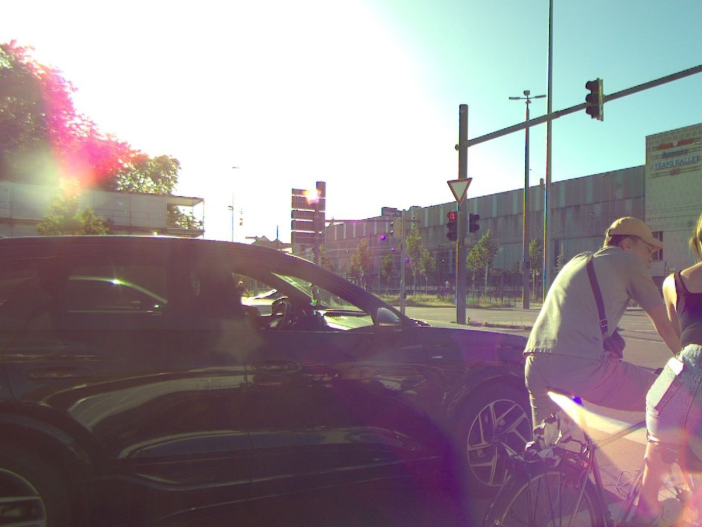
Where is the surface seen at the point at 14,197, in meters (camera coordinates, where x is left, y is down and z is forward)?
(23.42, -4.43, 44.68)

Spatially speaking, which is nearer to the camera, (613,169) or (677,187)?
(677,187)

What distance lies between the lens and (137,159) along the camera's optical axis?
67.8 meters

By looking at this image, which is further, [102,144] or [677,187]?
[677,187]

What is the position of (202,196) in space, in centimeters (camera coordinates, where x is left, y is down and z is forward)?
(1203, -527, 5003)

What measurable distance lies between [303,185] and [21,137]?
35226mm

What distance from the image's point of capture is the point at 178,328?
10.2 ft

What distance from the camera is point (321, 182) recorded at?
112 ft

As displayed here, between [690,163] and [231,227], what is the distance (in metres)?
53.7

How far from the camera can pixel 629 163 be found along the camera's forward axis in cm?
7184

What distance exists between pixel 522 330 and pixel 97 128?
58502 mm

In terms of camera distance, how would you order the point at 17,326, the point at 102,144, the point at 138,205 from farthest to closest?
the point at 102,144, the point at 138,205, the point at 17,326

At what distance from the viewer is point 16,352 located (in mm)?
2731

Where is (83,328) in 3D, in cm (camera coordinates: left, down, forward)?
(126, 30, 295)

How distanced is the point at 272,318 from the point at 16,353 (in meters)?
2.08

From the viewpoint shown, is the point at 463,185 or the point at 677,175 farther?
the point at 677,175

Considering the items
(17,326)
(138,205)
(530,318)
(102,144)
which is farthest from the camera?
(102,144)

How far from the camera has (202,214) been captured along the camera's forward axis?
49824mm

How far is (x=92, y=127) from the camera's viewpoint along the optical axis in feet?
180

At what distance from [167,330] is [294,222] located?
30.7m

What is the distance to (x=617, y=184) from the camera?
73.7 meters

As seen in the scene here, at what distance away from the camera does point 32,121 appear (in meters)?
51.2

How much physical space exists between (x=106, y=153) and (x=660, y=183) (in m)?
61.6
